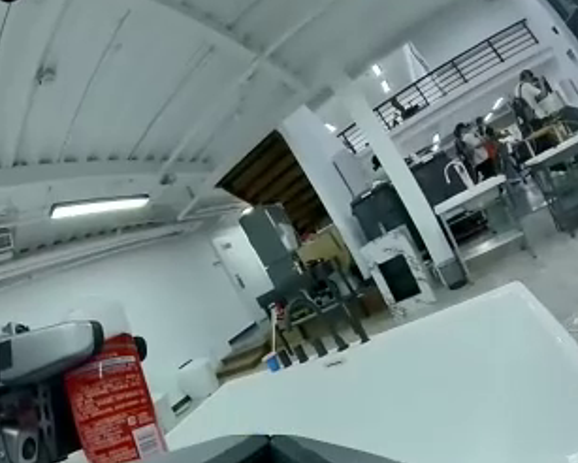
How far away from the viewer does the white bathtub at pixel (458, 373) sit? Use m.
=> 0.619
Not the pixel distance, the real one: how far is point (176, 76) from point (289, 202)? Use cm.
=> 304.8
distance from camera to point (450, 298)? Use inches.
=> 97.2
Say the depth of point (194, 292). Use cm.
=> 475.3
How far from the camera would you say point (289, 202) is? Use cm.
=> 511.0
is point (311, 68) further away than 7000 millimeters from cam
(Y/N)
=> N
